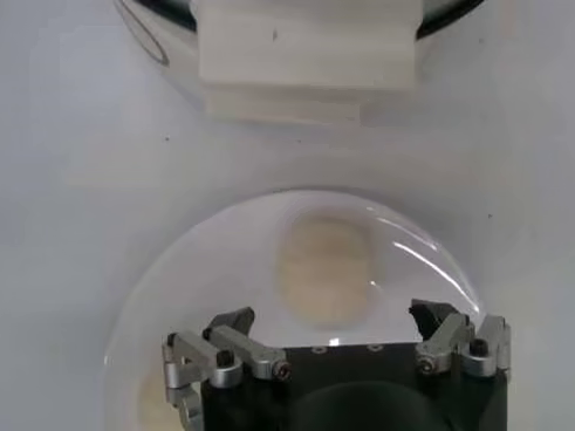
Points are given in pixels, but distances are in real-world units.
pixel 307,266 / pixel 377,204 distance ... 3.3 inches.
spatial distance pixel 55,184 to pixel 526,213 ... 16.6 inches.
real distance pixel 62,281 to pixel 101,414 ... 4.3 inches.
